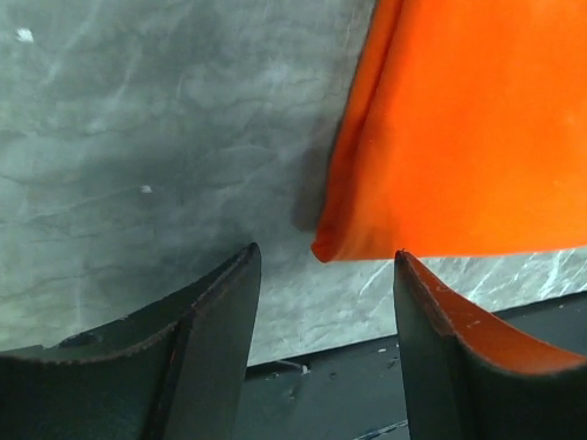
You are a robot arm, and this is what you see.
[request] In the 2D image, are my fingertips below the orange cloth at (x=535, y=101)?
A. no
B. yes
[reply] B. yes
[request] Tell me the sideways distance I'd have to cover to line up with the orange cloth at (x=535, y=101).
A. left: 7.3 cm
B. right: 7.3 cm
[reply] B. right: 7.3 cm
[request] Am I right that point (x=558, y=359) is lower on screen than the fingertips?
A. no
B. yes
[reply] B. yes
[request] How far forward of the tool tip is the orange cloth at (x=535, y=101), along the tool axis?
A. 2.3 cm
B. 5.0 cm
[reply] B. 5.0 cm
